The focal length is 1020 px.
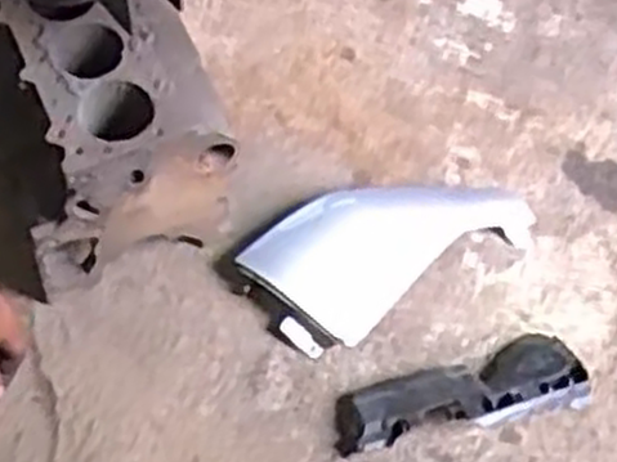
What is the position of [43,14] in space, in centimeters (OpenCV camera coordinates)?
(-35.5, -29.0, 134.1)

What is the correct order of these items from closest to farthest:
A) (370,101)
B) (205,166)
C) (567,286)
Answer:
(205,166) → (567,286) → (370,101)

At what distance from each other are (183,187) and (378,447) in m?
0.431

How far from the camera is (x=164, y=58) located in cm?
134.1

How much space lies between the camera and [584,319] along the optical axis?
150.6 centimetres

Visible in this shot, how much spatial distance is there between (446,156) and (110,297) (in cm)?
58.5

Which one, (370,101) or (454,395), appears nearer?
(454,395)

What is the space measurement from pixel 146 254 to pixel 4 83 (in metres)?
0.386

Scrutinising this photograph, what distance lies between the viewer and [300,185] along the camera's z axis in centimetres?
156.2

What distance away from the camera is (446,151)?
167.0 centimetres

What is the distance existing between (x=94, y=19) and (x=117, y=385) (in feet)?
1.683

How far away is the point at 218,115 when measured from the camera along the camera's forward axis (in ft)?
4.297

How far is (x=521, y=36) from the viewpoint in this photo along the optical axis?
5.829 feet

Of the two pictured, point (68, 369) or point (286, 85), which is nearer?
point (68, 369)

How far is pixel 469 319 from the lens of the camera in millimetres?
1497

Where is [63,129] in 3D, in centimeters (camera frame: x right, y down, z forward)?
(-30.4, -12.7, 124.6)

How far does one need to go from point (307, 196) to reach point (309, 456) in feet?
1.309

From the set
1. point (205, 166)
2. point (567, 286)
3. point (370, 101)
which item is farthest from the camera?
point (370, 101)

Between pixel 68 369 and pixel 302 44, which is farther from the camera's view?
pixel 302 44

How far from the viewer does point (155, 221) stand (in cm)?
135.5

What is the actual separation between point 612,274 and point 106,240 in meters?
0.757

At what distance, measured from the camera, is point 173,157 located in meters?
1.282

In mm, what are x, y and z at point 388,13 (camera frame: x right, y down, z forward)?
(140, -386, 1823)
